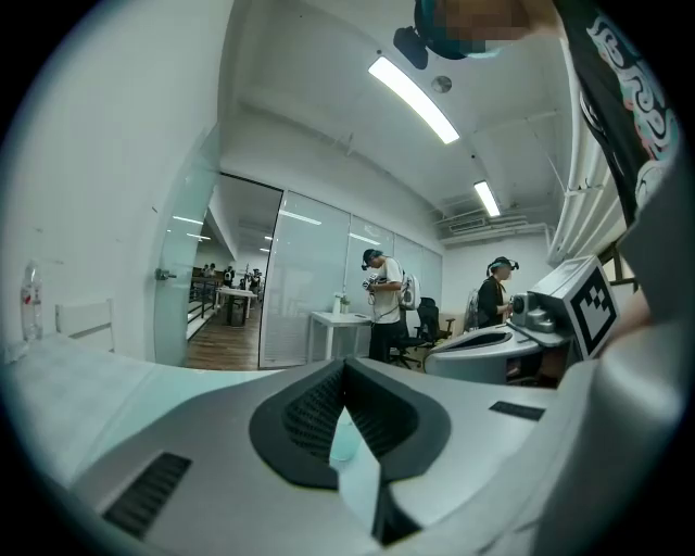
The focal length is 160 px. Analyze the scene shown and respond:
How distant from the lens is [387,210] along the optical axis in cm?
305.1

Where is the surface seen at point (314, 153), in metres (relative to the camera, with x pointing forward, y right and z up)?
(2.180, -0.508, 1.916)

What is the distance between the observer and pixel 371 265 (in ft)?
6.188

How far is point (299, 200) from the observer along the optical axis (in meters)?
2.067

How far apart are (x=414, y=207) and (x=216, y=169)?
3.858 meters

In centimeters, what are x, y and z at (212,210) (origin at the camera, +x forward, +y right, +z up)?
(202.3, -209.2, 103.2)

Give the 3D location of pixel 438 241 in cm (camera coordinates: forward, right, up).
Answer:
(424.2, 257.8, 98.7)

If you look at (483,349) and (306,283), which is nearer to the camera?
(483,349)

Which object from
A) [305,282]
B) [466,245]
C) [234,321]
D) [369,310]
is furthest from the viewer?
[466,245]

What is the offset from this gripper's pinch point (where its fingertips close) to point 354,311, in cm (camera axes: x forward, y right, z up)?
(239.7, 10.9, -48.7)

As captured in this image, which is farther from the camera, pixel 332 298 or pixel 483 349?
pixel 332 298

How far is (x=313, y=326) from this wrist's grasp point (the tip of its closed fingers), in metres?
2.066

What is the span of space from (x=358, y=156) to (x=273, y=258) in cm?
228.7

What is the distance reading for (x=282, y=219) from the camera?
6.370 feet

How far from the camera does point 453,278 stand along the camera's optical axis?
4.145m

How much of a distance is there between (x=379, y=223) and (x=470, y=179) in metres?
2.053

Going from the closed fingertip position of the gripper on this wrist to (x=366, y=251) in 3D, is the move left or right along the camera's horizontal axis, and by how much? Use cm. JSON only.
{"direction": "right", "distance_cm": 22.5}

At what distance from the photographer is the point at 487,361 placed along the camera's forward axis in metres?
0.101

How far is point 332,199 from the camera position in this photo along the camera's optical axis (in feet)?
7.775

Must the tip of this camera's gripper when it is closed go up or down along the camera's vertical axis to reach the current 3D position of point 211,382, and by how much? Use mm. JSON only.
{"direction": "down", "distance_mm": 232}

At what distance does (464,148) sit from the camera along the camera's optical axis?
6.018 ft

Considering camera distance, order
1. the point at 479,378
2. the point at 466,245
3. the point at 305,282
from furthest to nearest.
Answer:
the point at 466,245, the point at 305,282, the point at 479,378

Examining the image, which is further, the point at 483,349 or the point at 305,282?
the point at 305,282

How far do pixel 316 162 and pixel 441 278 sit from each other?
4.164 m

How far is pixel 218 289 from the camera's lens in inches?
127.05

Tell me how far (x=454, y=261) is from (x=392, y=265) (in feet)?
11.949

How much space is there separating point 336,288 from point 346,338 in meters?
0.748
